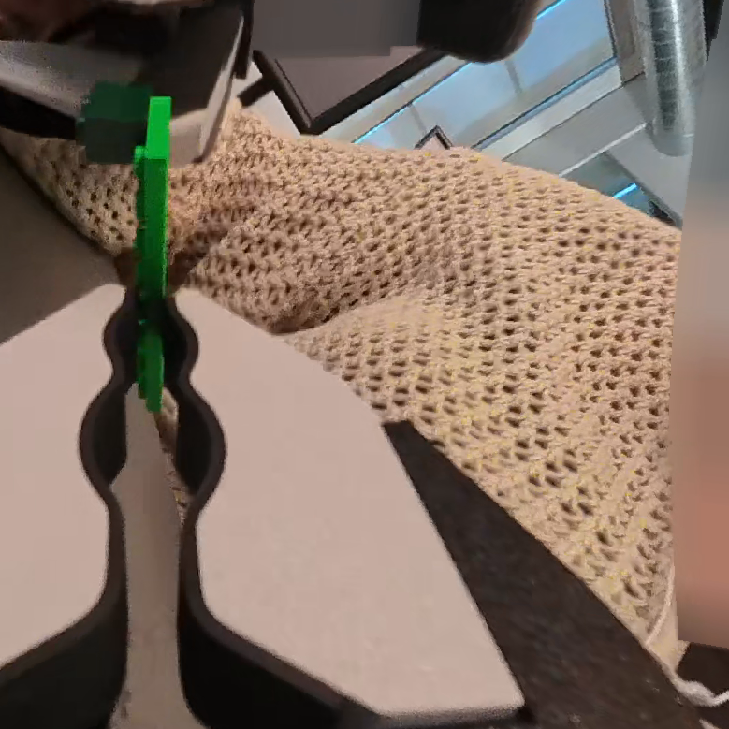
Prompt: Tell me which of the long bright green plate at (152, 229) and the spot at pixel (51, 605) sits nearer to the lens.
Response: The spot at pixel (51, 605)

Prompt: Compare the depth of the spot at pixel (306, 521) and the spot at pixel (59, 249); which is closer to the camera?
Response: The spot at pixel (306, 521)

Prompt: Looking at this photo, what's the depth of the spot at pixel (452, 496)? (in centimeters)
Response: 9.1 centimetres

Prompt: Quick sanity check: the spot at pixel (306, 532) more than 4 centimetres out from the camera?
Response: Yes

